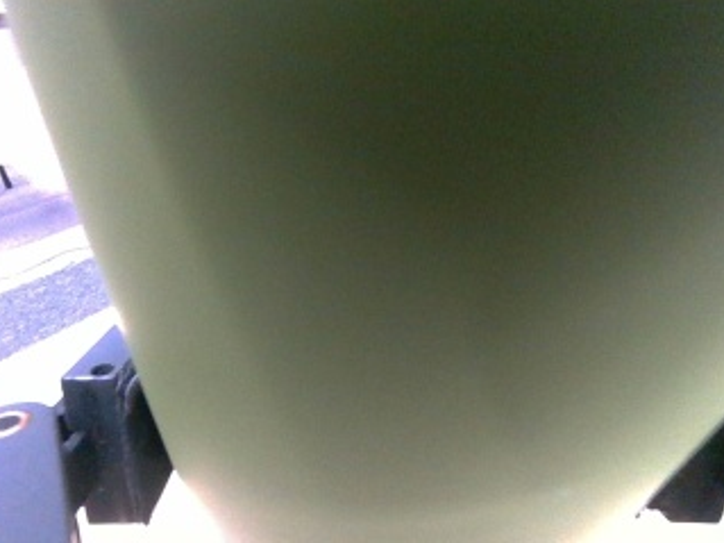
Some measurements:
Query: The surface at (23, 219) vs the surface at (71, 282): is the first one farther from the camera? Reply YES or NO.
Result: YES
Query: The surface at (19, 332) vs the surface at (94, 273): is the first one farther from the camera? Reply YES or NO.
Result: NO
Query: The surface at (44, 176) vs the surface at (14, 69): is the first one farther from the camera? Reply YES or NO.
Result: YES
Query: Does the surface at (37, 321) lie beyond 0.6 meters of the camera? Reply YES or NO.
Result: YES
